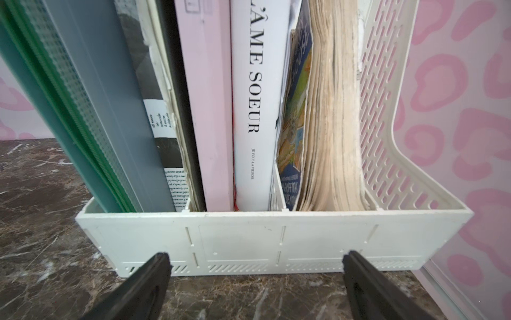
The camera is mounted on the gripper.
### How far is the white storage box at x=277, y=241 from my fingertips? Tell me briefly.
Around 7.1 cm to the white storage box at x=277, y=241.

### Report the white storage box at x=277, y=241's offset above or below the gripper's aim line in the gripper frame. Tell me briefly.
Shift 4.4 cm down.

